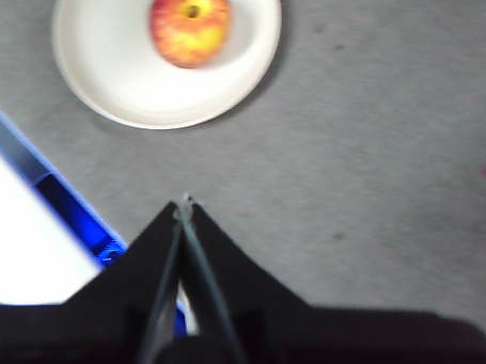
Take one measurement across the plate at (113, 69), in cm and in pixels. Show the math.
Actual size ≈ 20.5 cm
Edge pixels: (52, 24), (280, 24)
Apparent size = 280 - 52 = 228 px
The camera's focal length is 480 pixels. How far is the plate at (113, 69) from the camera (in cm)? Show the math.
Depth = focal length × actual size / apparent size = 480 × 20.5 / 228 = 43.2 cm
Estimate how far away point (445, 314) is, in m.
0.37
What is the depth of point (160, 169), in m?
0.42
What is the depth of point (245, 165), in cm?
41.6
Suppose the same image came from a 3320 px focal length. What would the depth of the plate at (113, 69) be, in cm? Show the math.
Depth = focal length × actual size / apparent size = 3320 × 20.5 / 228 = 298.5 cm
